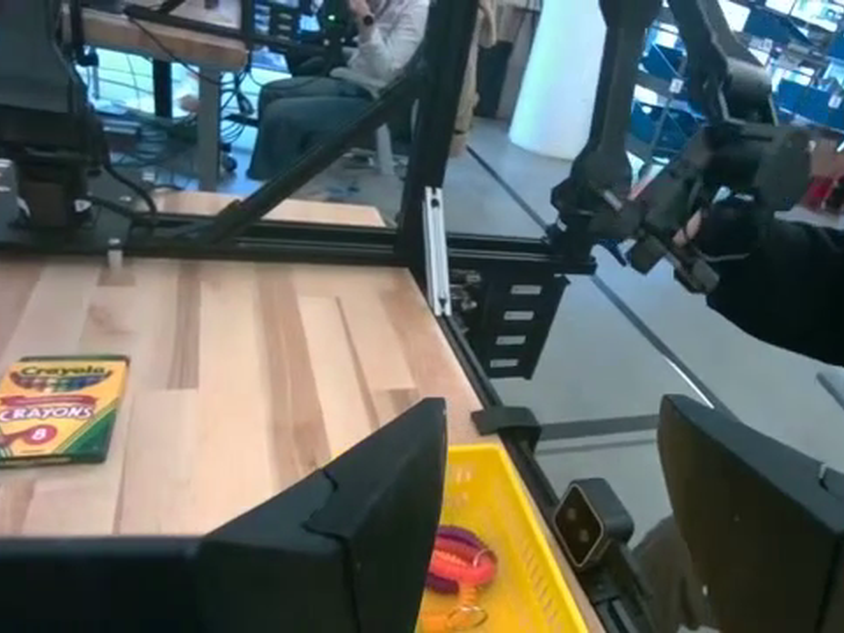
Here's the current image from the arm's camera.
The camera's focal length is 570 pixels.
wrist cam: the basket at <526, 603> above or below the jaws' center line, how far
22cm down
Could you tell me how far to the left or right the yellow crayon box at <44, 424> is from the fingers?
32cm left
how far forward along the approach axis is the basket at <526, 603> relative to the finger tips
Roughly 17cm
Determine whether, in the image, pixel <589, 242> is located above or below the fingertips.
Above
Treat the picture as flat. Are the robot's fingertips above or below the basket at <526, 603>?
Above
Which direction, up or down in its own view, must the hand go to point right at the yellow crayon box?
Down
